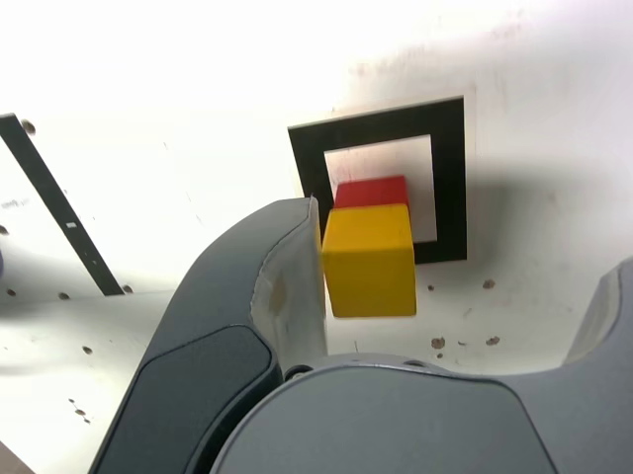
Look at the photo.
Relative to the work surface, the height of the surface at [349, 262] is 0.07 m.
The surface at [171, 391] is 0.18 m above the work surface.
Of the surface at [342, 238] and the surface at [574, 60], the surface at [574, 60] is lower.
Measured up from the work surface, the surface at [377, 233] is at 0.06 m.
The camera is 0.22 m above the work surface.
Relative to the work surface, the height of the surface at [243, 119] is 0.00 m.
